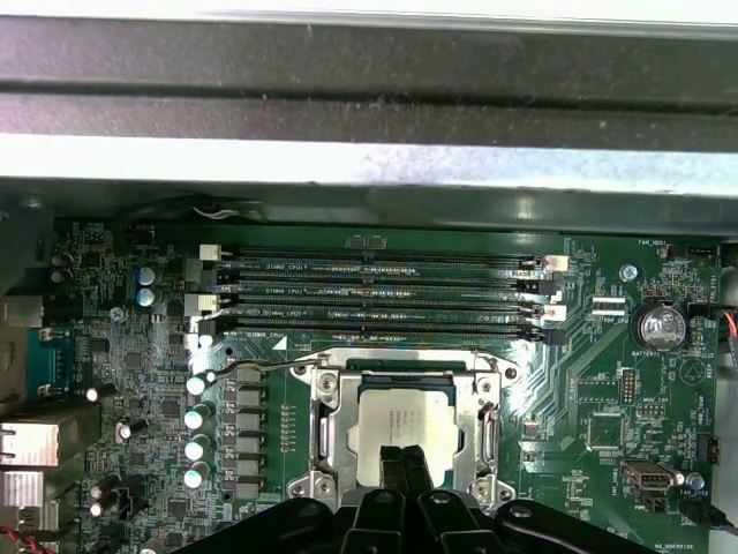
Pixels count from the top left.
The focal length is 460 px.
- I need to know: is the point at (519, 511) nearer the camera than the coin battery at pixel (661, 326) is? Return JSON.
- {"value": true}
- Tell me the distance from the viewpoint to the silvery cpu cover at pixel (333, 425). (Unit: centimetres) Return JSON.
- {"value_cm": 19.7}
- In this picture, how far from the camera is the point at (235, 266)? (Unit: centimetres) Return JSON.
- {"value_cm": 19.9}
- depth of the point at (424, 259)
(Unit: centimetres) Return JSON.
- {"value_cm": 20.2}
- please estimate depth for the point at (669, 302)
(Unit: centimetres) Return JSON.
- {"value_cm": 20.2}
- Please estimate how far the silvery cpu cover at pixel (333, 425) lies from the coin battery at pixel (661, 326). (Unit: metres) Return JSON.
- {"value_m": 0.150}
